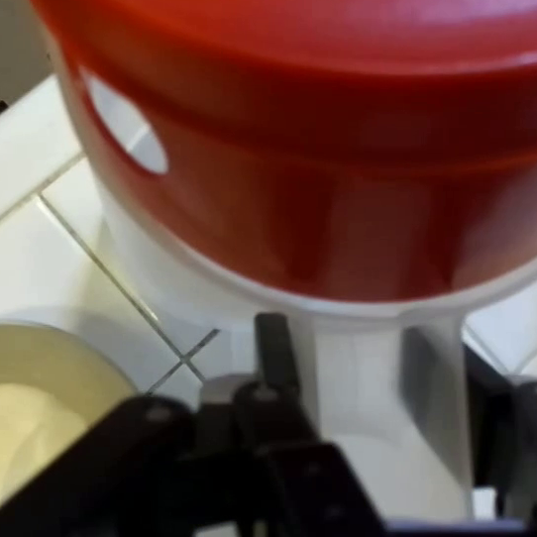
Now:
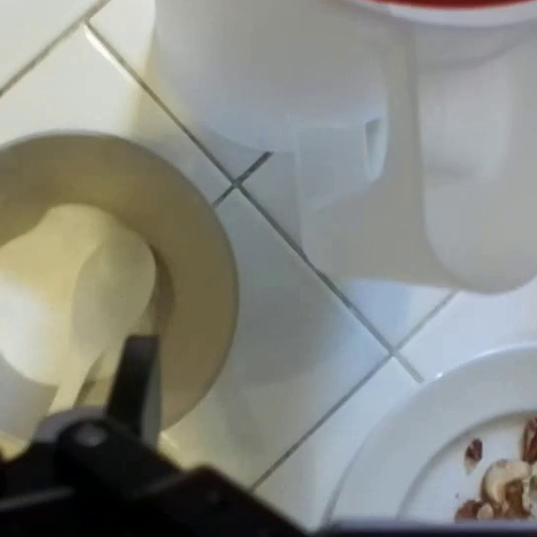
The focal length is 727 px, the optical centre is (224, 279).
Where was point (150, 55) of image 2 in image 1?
[100, 233]
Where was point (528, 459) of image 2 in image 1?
out of view
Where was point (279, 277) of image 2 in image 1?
hidden
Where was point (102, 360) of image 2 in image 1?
out of view
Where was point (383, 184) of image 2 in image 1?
hidden
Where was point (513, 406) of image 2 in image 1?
out of view
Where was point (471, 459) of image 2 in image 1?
out of view
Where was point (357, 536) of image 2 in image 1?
on the gripper
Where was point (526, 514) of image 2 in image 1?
out of view
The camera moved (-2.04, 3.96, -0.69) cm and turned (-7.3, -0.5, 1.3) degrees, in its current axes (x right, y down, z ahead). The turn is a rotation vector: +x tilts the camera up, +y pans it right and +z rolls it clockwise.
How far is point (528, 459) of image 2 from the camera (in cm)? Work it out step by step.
Match in image 1: out of view, so can't triangulate
Depth ≈ 34.7 cm
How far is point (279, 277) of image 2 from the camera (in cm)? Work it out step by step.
Match in image 1: hidden, so can't triangulate
Depth ≈ 34.6 cm
